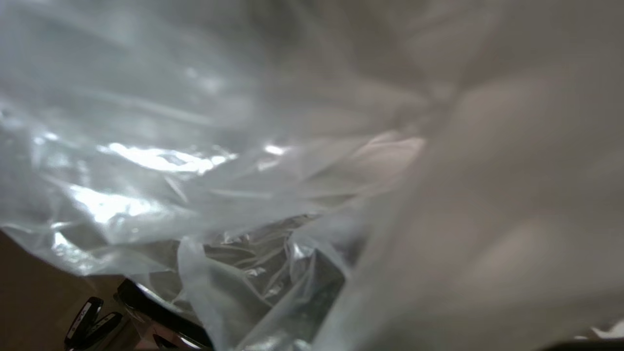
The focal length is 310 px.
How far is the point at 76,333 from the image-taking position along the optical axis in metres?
0.38

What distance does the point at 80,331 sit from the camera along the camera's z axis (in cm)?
37.8
